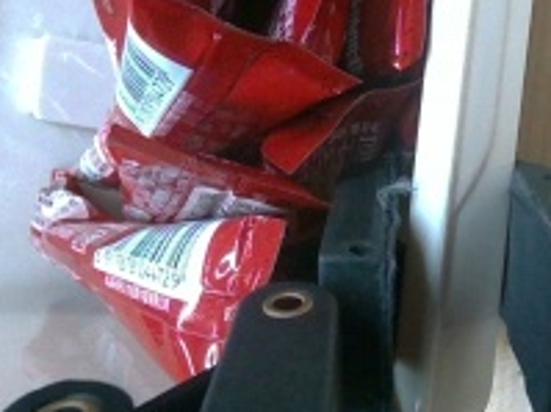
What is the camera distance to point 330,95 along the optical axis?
9.6 cm

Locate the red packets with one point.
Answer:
[222, 81]

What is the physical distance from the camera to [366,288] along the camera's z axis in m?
0.076

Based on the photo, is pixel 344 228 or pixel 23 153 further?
pixel 23 153

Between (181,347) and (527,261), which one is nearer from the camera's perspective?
(527,261)

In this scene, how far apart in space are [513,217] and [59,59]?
149 mm

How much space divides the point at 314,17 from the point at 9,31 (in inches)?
4.87

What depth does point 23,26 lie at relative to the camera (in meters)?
0.188

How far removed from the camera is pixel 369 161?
0.340 ft

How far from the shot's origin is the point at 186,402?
0.234 feet

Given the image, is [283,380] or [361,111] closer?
[283,380]

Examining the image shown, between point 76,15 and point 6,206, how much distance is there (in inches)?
2.34

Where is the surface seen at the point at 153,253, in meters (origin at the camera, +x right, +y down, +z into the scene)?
(-0.019, 0.008, 0.102)

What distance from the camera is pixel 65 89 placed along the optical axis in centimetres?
19.1

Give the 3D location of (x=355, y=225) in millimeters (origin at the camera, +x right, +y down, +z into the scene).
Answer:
(11, 3, 84)

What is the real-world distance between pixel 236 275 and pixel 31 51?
127 millimetres

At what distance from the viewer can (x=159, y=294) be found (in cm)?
10.1

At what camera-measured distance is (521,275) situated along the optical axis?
0.082m
